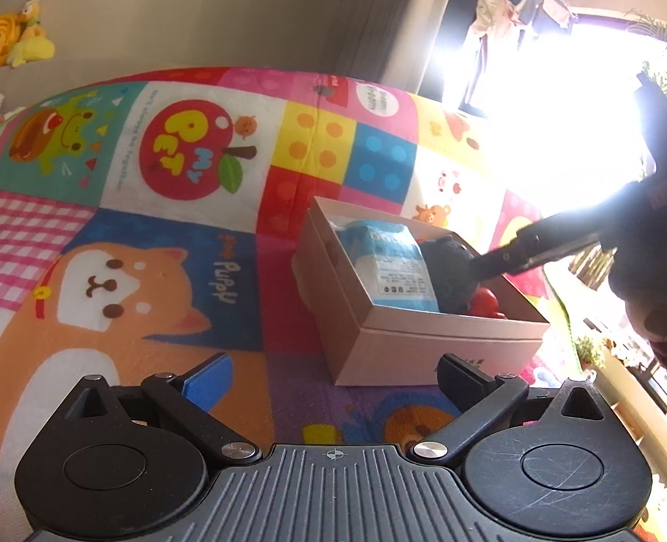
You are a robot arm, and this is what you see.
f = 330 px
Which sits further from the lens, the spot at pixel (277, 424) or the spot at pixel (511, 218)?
spot at pixel (511, 218)
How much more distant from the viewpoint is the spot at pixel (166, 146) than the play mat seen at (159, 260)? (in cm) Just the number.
6.6
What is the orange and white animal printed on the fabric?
A cartoon puppy
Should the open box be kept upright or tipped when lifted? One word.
Upright
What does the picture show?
A gripper faces an open pink box holding several items on a colorful cartoon-patterned mat, with another dark gripper or arm reaching in from the right.
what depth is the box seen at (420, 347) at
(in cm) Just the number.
20.8
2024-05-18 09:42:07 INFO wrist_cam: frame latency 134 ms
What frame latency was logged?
134 ms
